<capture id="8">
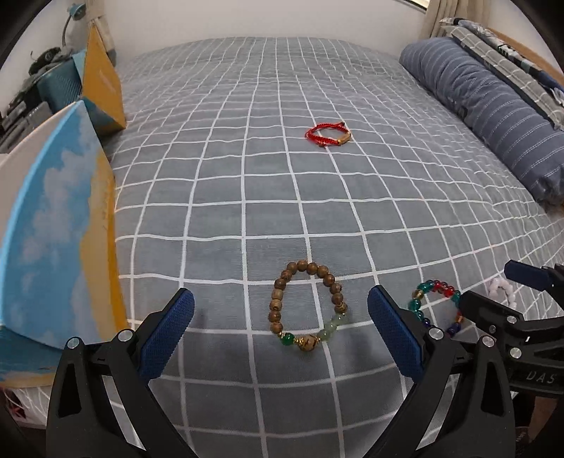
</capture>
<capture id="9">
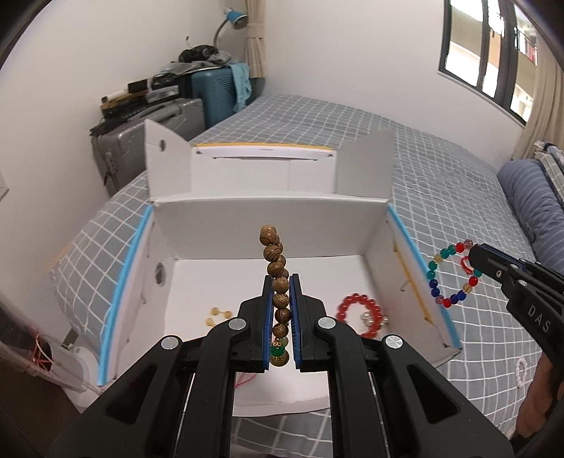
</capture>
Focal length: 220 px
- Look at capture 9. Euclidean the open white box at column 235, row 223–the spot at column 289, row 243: 9 centimetres
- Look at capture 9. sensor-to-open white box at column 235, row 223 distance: 29 centimetres
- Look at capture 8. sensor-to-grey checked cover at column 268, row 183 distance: 20 centimetres
